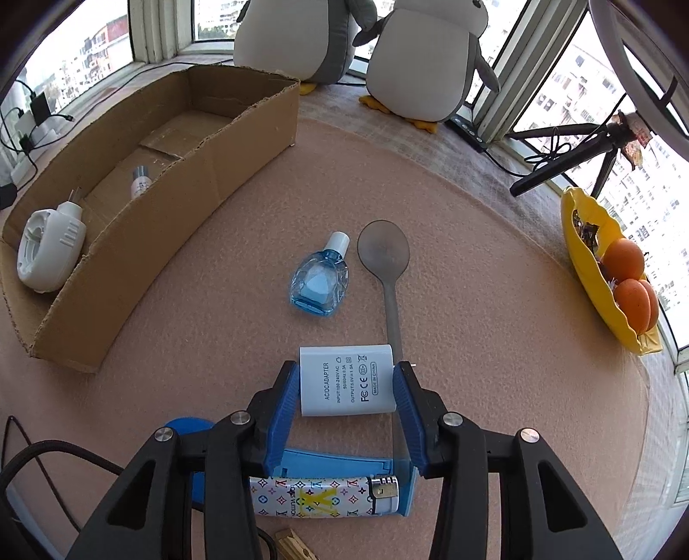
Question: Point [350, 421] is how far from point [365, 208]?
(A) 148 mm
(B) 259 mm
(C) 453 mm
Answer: (A)

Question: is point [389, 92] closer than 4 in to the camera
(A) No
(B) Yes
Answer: (A)

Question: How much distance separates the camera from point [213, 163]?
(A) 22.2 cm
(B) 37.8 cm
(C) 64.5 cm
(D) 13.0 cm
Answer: (D)

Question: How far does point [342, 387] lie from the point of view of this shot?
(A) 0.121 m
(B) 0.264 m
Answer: (A)

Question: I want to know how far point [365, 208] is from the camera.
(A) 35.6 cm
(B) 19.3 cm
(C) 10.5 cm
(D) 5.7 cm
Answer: (B)

